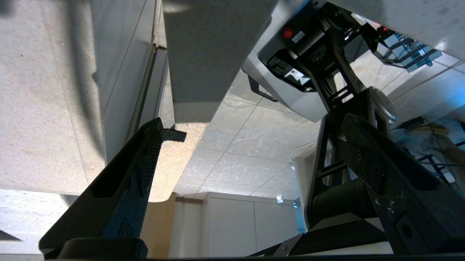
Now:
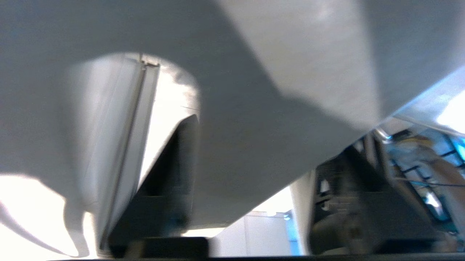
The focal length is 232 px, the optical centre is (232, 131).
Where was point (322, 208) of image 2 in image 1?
[323, 182]
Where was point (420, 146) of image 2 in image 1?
[435, 134]
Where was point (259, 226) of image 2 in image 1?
[268, 212]
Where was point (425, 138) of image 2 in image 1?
[441, 126]
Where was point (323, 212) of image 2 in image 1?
[323, 186]
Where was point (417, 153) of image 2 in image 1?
[431, 141]
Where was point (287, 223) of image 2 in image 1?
[296, 211]
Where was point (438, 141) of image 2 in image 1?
[455, 129]
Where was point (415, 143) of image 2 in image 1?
[430, 131]
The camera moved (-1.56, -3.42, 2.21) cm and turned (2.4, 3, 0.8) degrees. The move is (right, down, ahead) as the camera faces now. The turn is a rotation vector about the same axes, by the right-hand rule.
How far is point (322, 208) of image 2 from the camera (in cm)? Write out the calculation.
Same point in image 1: (323, 182)
Lens distortion: small
Without the rotation = (323, 182) rotated by (-2.4, -3, -0.8) degrees = (311, 190)
Parallax in y = 190 - 208 = -18 px
Pixels from centre = 190 - 131 = 59 px
Depth = (focal length * move down - pixels from centre * move ahead) / parallax = (232 * (-3.42) - 59 * 2.21) / (-18) = (-793.44 - 130.39) / (-18) = -923.83 / (-18) = 51.3 cm
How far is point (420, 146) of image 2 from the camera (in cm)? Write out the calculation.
Same point in image 1: (435, 134)
Lens distortion: too large to triangulate
Depth by eye ~ 149.7 cm
